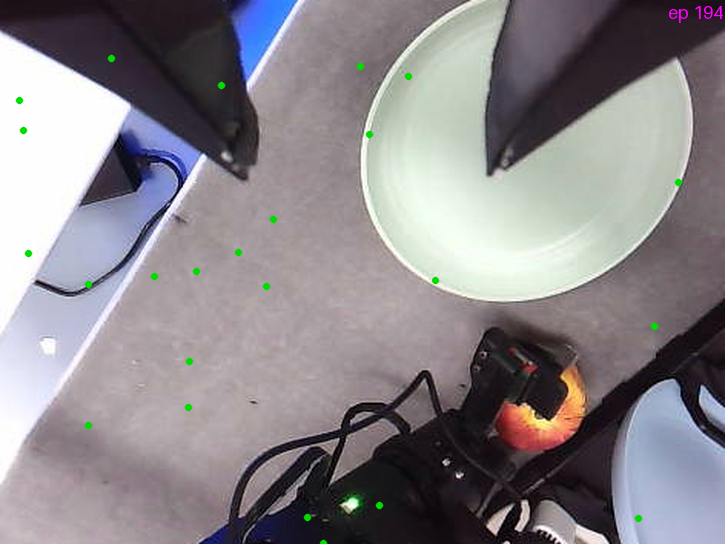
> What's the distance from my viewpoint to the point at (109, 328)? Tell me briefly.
I'd say 0.516m.
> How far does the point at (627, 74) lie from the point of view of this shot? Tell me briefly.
That's 0.092m.
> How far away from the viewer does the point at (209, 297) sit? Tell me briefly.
0.505m.
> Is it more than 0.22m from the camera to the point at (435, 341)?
Yes
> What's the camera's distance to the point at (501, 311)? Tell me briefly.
The camera is 0.515m from the point at (501, 311).
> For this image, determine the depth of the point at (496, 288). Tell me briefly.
The camera is 0.483m from the point at (496, 288).
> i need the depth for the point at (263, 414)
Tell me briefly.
Around 0.557m.
